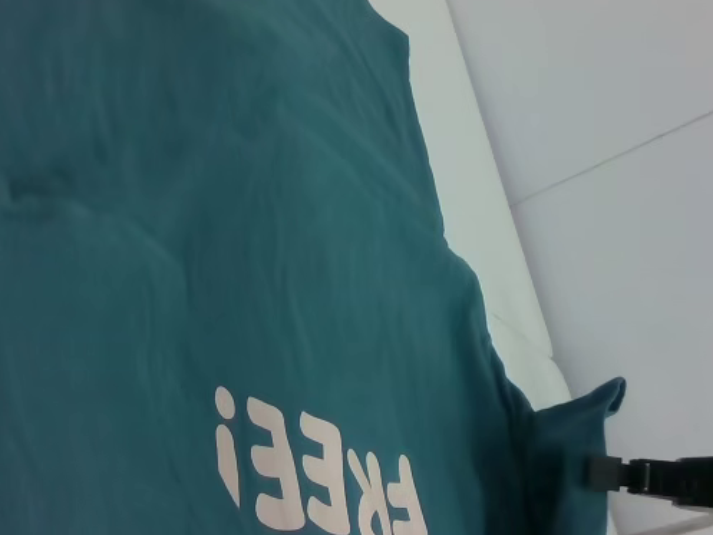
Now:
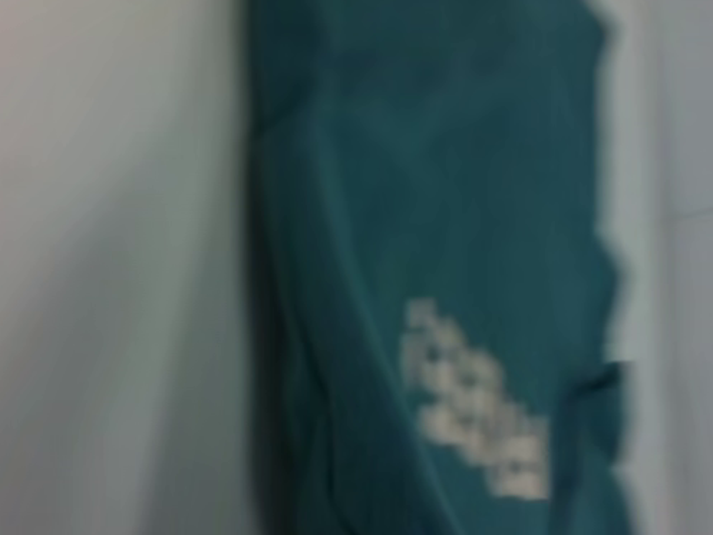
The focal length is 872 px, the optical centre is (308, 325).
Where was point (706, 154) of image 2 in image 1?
[544, 131]
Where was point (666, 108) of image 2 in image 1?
[498, 94]
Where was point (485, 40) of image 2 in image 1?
[260, 91]
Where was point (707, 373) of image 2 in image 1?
[594, 344]
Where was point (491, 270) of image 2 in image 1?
[314, 325]
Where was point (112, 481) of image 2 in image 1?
out of view
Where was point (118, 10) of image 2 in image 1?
out of view
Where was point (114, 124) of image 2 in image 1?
out of view
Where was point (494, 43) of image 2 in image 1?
[272, 90]
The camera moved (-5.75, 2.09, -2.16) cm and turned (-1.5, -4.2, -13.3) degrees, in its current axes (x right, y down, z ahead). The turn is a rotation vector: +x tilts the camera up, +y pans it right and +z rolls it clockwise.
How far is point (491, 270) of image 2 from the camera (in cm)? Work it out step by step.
Same point in image 1: (314, 325)
Lens distortion: small
Without the rotation = (314, 325) rotated by (1.5, 4.2, 13.3) degrees = (380, 311)
Shift in x = 380 - 491 = -111 px
Pixels from centre = 380 - 308 = 72 px
Depth = (focal length × move right - pixels from centre × move ahead) / shift = (872 × (-5.75) - 72 × (-2.16)) / (-111) = (-5014 - (-155.52)) / (-111) = -4858.48 / (-111) = 43.8 cm
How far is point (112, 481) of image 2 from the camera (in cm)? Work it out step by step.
Same point in image 1: out of view, so can't triangulate
Depth ≈ 20.1 cm
